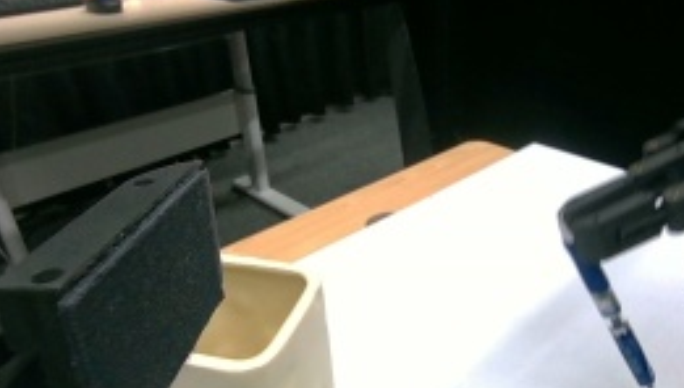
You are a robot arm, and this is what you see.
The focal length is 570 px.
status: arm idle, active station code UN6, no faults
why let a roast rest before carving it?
Resting helps the meat hold on to its juices when it's cut.

How far apart are the spot at (625, 247) and the pen at (614, 318) in real space, point to point? I need it in centimetres. Roughly is fine. Say it as you would aloud.
Six centimetres

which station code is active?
The active station code is UN6.

From where the camera stands, is the spot at (625, 247) or the pen at (614, 318) closer?
The spot at (625, 247)

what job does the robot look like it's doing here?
Handling a blue pen

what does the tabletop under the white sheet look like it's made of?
Wood or wood-look laminate

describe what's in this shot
A dark gripper jaw is next to a cream open-topped container on a table with a white sheet, while a black gripper on the right holds a blue pen-like object.

